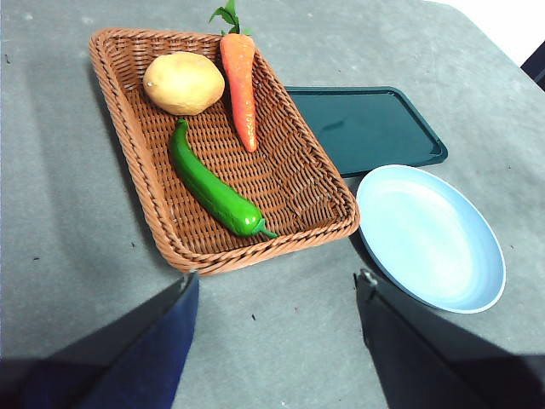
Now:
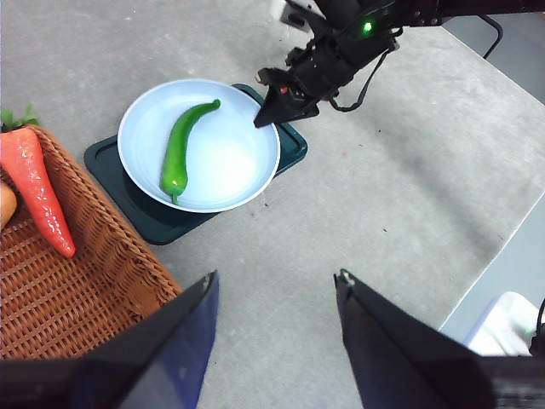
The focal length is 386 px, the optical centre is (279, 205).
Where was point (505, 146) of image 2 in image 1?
out of view
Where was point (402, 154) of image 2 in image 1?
[527, 191]
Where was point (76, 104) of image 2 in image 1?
[262, 53]
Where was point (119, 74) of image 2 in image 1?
[297, 46]
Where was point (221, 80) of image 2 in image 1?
[376, 79]
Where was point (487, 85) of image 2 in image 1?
out of view
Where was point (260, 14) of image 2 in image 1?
[411, 46]
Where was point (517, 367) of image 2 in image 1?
on the gripper
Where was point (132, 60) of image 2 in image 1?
[308, 40]
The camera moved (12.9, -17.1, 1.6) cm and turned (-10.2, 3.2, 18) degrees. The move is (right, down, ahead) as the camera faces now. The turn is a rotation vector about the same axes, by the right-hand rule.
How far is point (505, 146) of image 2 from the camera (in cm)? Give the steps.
In image 1: out of view, so can't triangulate
Depth ~ 68.0 cm
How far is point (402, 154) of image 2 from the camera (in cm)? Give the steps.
In image 1: (527, 191)
Lens distortion: small
With the camera's turn undone = (527, 191) rotated by (10.2, -3.2, -18) degrees = (480, 50)
Shift in y = 50 - 154 = -104 px
Pixels from centre = 50 - 205 = -155 px
Depth = (focal length * move down - pixels from centre * move ahead) / shift = (386 * (-17.1) - (-155) * 1.6) / (-104) = (-6600.6 - (-248)) / (-104) = -6352.6 / (-104) = 61.1 cm
